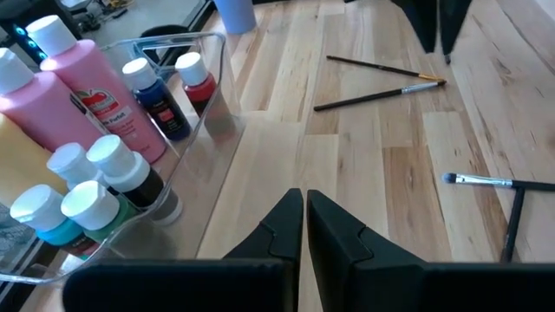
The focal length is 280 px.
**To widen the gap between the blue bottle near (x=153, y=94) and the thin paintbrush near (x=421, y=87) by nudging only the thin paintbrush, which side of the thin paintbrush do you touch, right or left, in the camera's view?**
left

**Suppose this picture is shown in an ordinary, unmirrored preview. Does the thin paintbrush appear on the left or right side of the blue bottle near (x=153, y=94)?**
right

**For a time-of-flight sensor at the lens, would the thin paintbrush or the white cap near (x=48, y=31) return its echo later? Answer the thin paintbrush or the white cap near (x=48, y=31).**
the thin paintbrush

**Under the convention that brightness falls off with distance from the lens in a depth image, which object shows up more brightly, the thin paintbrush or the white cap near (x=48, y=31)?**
the white cap

